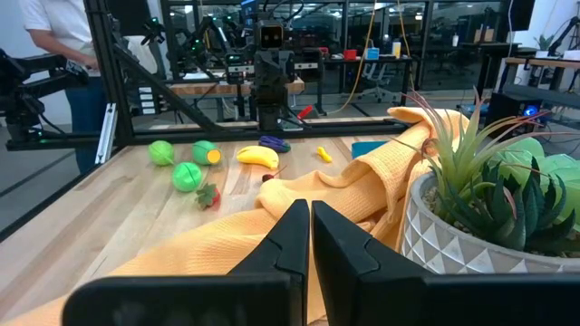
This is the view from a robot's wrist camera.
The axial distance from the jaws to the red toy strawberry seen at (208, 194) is 30.6 cm.
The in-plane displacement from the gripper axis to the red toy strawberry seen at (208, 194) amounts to 13.3 cm to the left and 14.9 cm down.
